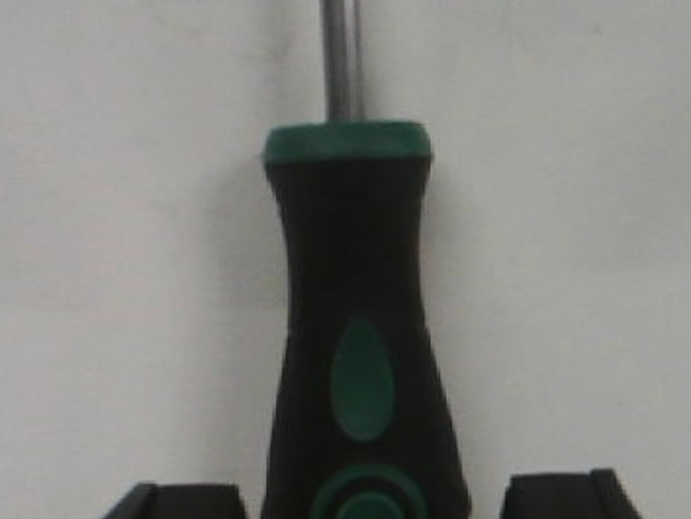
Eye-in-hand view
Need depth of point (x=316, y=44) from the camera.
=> Somewhere near 15.9 cm.
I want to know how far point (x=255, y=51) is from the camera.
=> It's about 16.0 cm away.
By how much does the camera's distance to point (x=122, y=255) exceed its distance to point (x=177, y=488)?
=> By about 4.9 cm.
